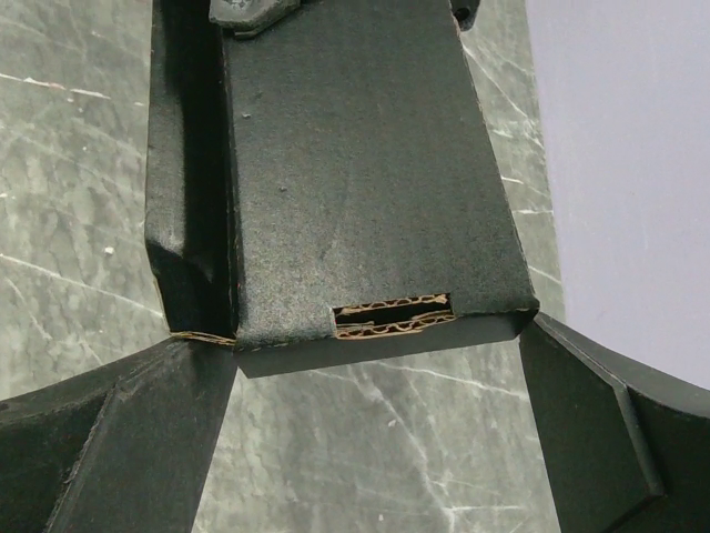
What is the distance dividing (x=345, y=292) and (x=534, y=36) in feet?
2.163

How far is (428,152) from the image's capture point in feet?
0.449

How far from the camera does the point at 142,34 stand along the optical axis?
0.394 m

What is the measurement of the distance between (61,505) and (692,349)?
0.524m

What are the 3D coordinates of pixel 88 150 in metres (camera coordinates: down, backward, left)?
(-0.083, -0.360, 0.190)

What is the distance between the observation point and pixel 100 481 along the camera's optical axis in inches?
3.33

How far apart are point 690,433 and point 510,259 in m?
0.070

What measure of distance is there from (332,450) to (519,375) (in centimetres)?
22.9

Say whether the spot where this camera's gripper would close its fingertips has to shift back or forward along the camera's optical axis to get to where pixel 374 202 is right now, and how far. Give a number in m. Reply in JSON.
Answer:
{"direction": "back", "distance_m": 0.018}

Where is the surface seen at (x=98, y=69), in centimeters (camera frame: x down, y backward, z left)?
(-14.7, -37.3, 19.0)

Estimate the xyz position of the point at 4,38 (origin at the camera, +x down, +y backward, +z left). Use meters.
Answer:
(-0.157, -0.350, 0.239)

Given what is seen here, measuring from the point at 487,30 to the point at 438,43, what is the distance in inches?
20.55

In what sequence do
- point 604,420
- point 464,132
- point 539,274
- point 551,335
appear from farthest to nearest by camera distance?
point 539,274
point 464,132
point 551,335
point 604,420

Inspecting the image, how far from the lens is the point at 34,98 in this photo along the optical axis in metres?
0.351

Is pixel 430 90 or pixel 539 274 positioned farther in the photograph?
pixel 539 274

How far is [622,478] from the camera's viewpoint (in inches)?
3.12

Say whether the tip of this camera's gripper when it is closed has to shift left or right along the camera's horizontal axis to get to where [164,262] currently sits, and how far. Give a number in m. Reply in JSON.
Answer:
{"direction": "left", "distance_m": 0.056}

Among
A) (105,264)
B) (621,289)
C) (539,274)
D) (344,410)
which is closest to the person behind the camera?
(105,264)

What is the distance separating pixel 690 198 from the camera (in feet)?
1.475

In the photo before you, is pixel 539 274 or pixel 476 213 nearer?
pixel 476 213

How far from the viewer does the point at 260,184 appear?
0.133m

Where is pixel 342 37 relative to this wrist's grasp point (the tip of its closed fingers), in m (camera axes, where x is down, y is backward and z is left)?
(-0.090, -0.002, 0.012)

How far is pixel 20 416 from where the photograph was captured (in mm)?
76

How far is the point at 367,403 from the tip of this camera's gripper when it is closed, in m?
0.292

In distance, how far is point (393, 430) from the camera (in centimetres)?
42.9

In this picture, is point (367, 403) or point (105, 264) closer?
point (105, 264)

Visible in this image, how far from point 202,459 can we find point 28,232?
0.922 ft
